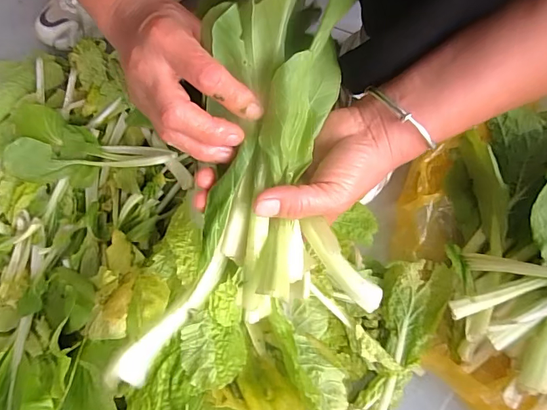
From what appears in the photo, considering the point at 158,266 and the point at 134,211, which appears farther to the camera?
the point at 134,211

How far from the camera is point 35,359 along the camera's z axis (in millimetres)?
386

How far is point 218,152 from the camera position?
0.269 m

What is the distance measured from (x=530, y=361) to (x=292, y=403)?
243mm

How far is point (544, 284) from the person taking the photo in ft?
1.345

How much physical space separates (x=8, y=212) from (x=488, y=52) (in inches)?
20.95

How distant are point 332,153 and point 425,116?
68mm

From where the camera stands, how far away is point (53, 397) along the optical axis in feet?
1.182

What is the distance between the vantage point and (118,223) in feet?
1.514

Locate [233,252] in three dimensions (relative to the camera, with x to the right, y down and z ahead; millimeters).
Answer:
(-27, 30, 277)

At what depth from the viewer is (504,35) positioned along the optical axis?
0.260 meters

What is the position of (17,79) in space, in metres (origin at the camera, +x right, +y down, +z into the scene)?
(-0.332, -0.163, 0.517)

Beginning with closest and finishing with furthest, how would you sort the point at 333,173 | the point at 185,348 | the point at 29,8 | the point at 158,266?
the point at 333,173 < the point at 185,348 < the point at 158,266 < the point at 29,8

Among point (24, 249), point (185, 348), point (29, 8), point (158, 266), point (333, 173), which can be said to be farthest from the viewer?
point (29, 8)

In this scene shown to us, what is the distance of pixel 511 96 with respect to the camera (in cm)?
27.0

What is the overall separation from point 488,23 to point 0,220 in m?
0.554

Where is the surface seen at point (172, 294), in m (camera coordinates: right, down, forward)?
(-0.102, 0.088, 0.417)

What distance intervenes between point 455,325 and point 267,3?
0.417m

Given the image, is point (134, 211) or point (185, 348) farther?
point (134, 211)

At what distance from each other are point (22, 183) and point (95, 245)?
0.425 ft

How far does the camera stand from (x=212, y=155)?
268 mm

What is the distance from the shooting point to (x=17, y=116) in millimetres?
486
